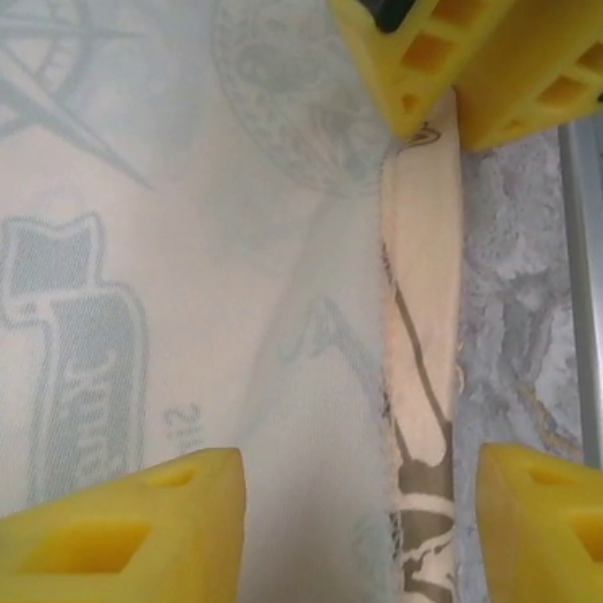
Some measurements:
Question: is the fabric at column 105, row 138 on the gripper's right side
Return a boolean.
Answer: False

